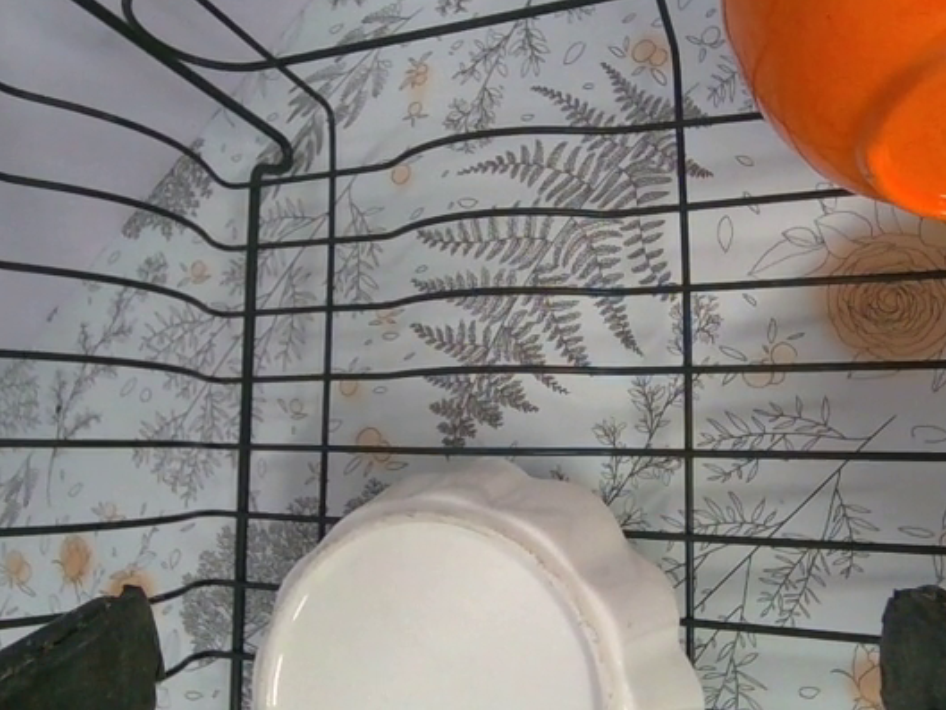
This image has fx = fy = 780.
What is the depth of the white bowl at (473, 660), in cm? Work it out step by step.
Real size ~ 12.1 cm
Edge pixels: (272, 623), (678, 623)
Size in pixels = 678 - 272 = 406 px
Depth = focal length * real size / size in pixels = 780 * 12.1 / 406 = 23.2 cm
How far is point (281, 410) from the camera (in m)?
0.324
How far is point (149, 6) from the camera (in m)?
0.307
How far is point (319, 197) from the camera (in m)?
0.330
